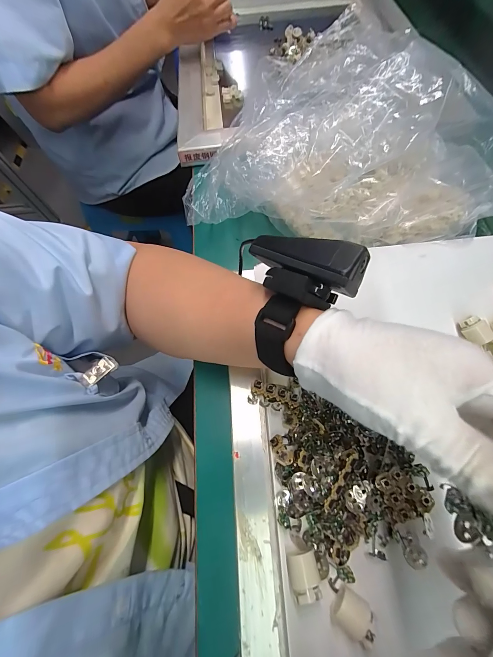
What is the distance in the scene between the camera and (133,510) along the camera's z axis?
0.735ft

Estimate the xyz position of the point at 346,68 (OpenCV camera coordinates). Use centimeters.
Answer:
(10.9, -28.2, 28.5)

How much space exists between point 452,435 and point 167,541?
10.29 inches

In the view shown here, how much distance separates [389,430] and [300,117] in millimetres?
290

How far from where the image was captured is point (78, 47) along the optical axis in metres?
0.43

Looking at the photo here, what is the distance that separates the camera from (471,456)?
0.11m

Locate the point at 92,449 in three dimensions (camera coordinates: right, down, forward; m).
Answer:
(-0.100, 0.079, 0.197)

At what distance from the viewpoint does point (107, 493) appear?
0.20 m

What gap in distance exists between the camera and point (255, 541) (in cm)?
21.2

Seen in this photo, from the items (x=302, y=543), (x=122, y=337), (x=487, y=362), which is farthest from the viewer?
(x=122, y=337)

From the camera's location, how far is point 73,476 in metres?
0.18

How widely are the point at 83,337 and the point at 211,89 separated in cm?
47.8

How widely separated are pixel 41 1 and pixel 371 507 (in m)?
0.67

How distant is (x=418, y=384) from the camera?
12.1 cm

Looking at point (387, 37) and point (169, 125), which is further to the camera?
point (169, 125)

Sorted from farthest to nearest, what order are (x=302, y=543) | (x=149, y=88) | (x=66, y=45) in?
(x=149, y=88) > (x=66, y=45) > (x=302, y=543)

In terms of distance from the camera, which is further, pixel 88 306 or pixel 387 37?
pixel 387 37

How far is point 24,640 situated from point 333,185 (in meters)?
0.36

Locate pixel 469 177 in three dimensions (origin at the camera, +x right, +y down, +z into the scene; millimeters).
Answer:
(232, -157, 271)

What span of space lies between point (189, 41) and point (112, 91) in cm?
15.0

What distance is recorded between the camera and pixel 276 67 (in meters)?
0.34

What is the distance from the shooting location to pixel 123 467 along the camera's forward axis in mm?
213

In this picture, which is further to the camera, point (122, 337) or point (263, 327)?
point (122, 337)
